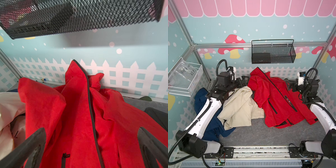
Is the zip at [91, 113] less than 0.14m from where the fingers end?
Answer: no
